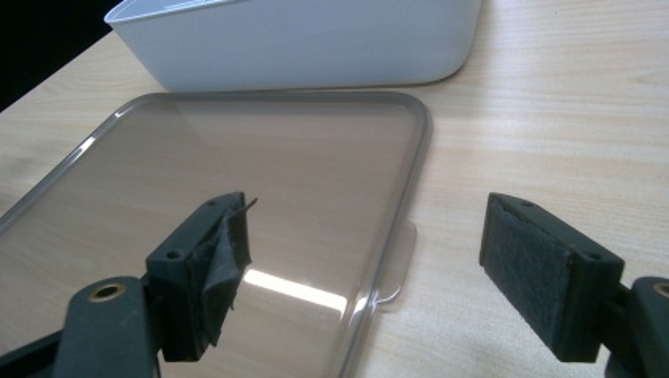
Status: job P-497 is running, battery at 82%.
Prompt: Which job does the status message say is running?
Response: The status message says job P-497 is running.

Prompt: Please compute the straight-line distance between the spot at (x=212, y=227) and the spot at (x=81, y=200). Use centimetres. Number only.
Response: 25.8

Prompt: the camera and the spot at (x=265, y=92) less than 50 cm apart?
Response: Yes

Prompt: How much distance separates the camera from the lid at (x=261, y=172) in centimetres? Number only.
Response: 23.1

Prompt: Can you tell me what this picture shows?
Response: A robot gripper's two dark fingers are open above a light wood-grain surface, where a see-through greyish lid lies next to a white plastic container.

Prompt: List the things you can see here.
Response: A white container, a see-through lid, a light wood-grain surface and two dark gripper fingers.

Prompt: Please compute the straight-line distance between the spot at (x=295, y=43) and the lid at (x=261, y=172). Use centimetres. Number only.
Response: 9.4

